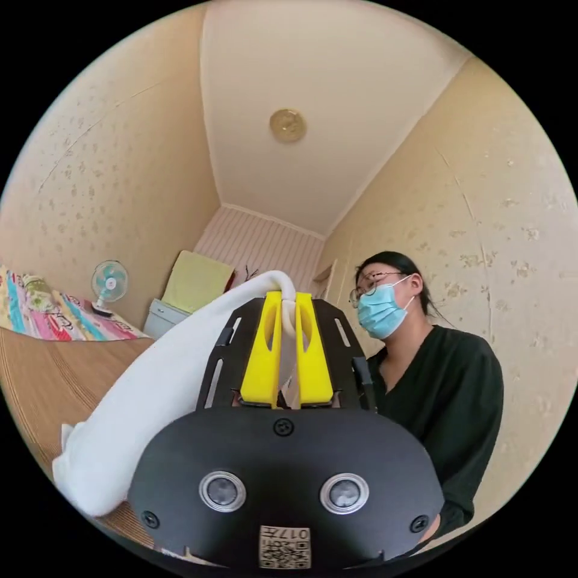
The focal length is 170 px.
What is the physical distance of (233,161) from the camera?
239.1 cm

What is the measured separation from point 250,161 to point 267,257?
1.998 metres

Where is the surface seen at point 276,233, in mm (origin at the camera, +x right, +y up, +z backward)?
(-340, 1441, -3891)

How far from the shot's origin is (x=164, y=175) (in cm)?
160.8

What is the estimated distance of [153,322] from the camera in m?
2.317

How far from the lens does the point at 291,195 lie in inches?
118.61

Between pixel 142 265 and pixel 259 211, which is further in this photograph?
pixel 259 211

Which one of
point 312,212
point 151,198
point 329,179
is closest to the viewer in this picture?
point 151,198

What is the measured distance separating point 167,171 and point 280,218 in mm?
2664

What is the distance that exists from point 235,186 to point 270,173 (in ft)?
2.986

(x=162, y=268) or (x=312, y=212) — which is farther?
(x=312, y=212)

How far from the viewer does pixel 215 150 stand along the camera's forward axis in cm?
217.3

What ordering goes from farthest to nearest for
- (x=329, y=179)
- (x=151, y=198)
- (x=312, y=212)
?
(x=312, y=212) > (x=329, y=179) > (x=151, y=198)

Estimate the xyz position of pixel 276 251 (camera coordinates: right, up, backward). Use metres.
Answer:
(-0.338, 0.965, -3.781)

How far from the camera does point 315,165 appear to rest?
86.04 inches

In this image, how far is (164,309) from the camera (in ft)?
7.959

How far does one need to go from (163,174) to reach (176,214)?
782 millimetres

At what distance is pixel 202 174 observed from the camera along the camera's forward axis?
94.22 inches

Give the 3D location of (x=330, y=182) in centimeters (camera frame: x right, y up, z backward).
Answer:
(65.4, 184.9, -243.4)

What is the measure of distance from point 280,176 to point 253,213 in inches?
56.42

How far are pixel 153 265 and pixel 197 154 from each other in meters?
1.981

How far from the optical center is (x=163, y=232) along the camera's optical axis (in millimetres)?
2154
